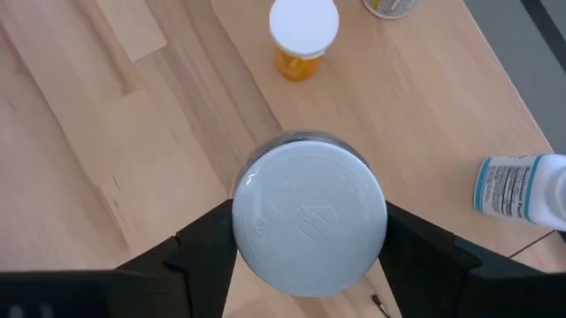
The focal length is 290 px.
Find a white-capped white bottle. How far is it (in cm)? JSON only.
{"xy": [519, 193], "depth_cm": 20.0}
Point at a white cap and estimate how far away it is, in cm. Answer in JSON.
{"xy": [303, 18], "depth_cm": 18.5}
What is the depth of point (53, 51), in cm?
29.2
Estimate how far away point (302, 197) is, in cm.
8.9
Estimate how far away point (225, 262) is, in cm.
8.6
